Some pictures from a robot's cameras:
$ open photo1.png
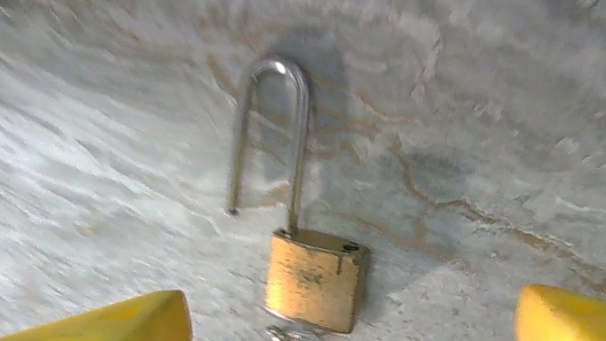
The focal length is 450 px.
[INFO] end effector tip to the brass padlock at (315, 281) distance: 4.2 centimetres
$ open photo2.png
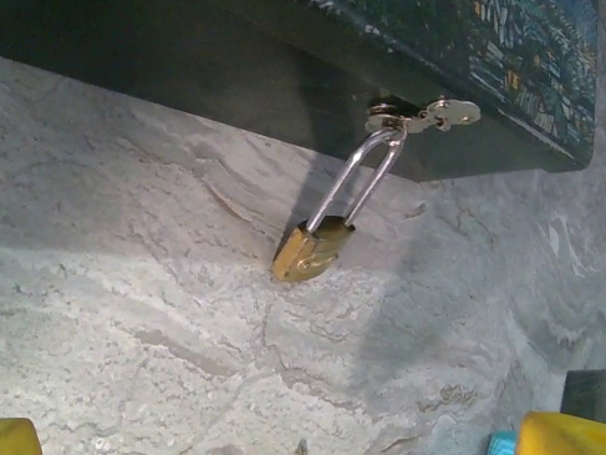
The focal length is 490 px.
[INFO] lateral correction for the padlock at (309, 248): Right
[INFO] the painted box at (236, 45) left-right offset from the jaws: Left 1.0 centimetres
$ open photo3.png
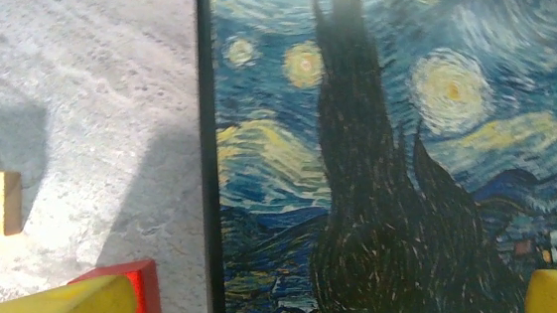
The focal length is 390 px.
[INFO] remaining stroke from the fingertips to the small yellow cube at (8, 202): 7.7 centimetres
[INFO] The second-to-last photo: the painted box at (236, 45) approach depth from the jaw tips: 6.2 centimetres
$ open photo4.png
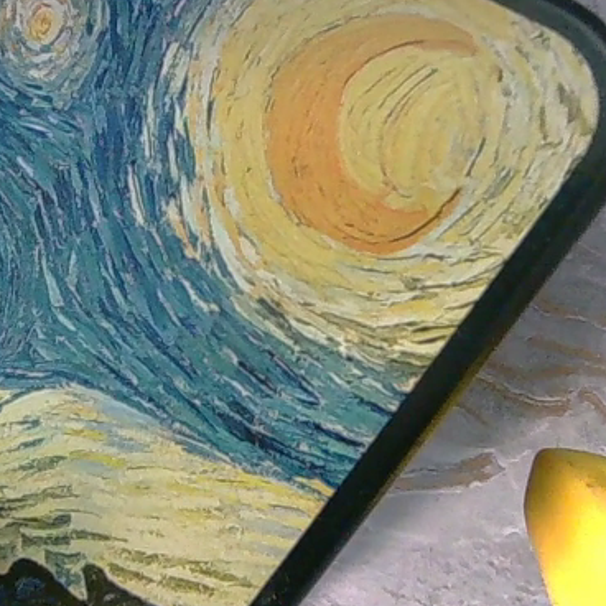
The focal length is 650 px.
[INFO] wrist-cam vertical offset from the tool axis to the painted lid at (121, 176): Up 4.1 centimetres
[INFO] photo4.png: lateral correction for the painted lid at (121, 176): Left
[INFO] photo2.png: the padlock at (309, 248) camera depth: 18.8 centimetres
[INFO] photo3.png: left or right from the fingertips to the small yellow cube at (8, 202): Left
